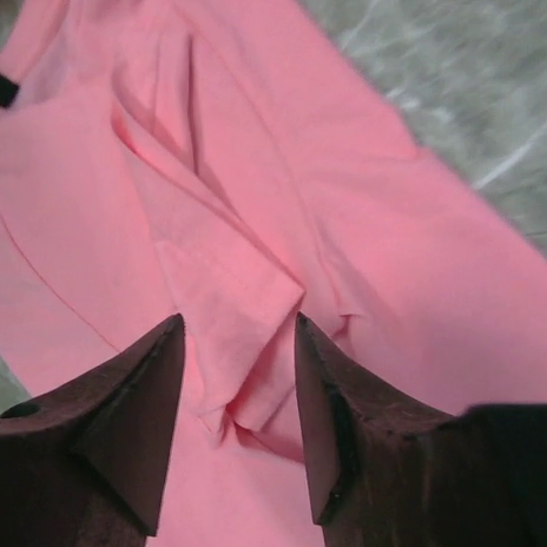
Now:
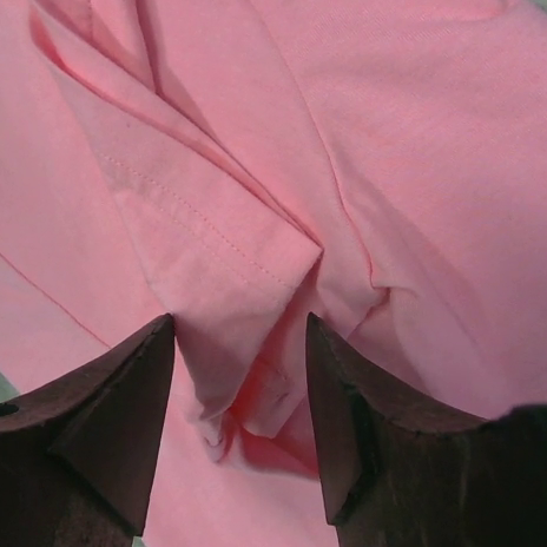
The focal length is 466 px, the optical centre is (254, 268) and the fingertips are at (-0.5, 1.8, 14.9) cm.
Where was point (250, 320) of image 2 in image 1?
[250, 338]
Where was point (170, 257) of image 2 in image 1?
[194, 290]
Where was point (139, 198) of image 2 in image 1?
[175, 246]
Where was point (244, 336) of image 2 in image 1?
[244, 350]
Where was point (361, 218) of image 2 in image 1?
[332, 270]
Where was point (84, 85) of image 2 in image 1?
[151, 166]
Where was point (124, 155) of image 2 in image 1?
[170, 216]
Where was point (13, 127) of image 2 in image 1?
[76, 187]
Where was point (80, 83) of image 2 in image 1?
[148, 164]
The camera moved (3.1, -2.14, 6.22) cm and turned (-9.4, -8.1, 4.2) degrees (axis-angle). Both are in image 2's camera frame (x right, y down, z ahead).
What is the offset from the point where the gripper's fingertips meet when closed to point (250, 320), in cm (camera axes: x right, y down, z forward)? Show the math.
In image 1: (250, 338)
Lens distortion: small
With the camera's turn undone = (250, 338) rotated by (9.4, 8.1, -4.2) degrees = (318, 259)
Disparity in x = 318 - 250 = 68 px
Pixels from centre = 318 - 254 = 64 px
Depth = (focal length × move right - pixels from centre × move ahead) / disparity = (466 × 3.1 - 64 × 6.22) / 68 = (1444.6 - 398.08) / 68 = 1046.52 / 68 = 15.4 cm
Right of the camera = (x - centre x) × depth / focal length = (250 - 254) × 15.4 / 466 = -0.1 cm
Down from the camera = (y - centre y) × depth / focal length = (320 - 268) × 15.4 / 466 = 1.7 cm
From the fingertips = (right, down, depth) - fingertips = (-0.1, 1.7, 15.4) - (-0.5, 1.8, 14.9) = (0.4, -0.1, 0.5) cm
Between the fingers? yes
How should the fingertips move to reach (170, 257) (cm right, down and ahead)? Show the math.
In image 1: (194, 290)
Lens distortion: small
With the camera's turn undone = (194, 290) rotated by (9.4, 8.1, -4.2) degrees = (259, 215)
Disparity in x = 259 - 170 = 89 px
Pixels from centre = 259 - 254 = 5 px
Depth = (focal length × move right - pixels from centre × move ahead) / disparity = (466 × 3.1 - 5 × 6.22) / 89 = (1444.6 - 31.1) / 89 = 1413.5 / 89 = 15.9 cm
Right of the camera = (x - centre x) × depth / focal length = (170 - 254) × 15.9 / 466 = -2.9 cm
Down from the camera = (y - centre y) × depth / focal length = (257 - 268) × 15.9 / 466 = -0.4 cm
From the fingertips = (right, down, depth) - fingertips = (-2.9, -0.4, 15.9) - (-0.5, 1.8, 14.9) = (-2.4, -2.2, 1.0) cm
Between the fingers? no
